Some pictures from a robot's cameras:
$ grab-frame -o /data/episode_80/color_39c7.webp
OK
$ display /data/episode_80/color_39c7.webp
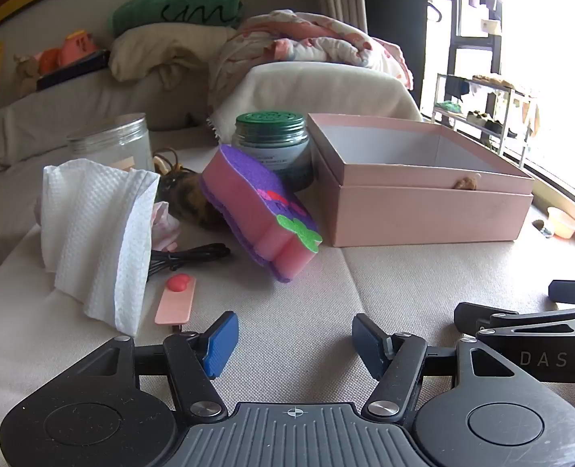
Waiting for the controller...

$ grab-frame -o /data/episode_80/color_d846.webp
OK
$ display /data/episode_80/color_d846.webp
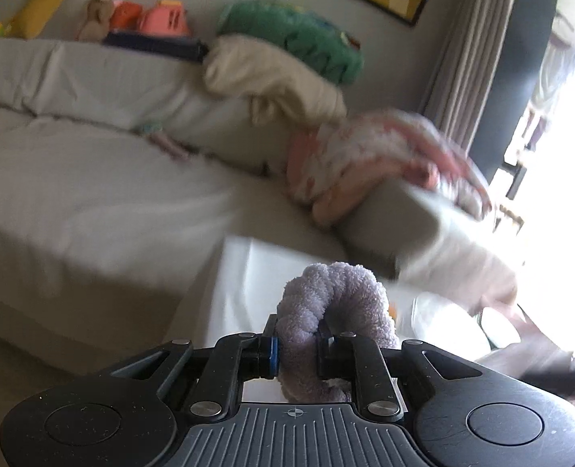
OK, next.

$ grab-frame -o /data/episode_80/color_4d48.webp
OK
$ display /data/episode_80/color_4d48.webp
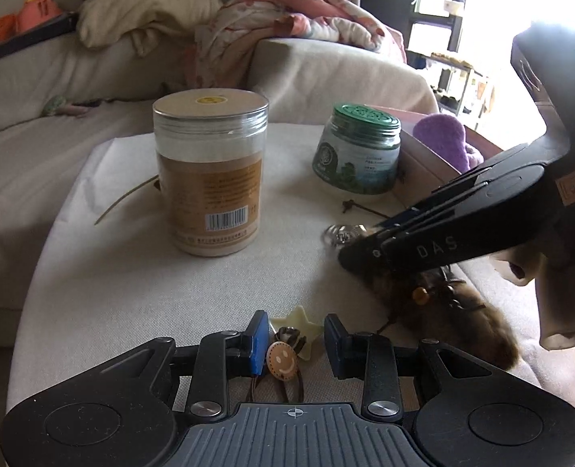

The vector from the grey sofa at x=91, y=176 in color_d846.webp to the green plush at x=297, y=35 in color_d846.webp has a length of 681 mm.
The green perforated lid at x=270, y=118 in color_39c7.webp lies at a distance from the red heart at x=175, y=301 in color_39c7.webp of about 183 mm.
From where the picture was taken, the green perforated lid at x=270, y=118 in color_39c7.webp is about 267 mm away.
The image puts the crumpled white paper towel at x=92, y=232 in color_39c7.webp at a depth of 160 mm.
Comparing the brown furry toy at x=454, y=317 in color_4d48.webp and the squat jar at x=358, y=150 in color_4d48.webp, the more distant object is the squat jar.
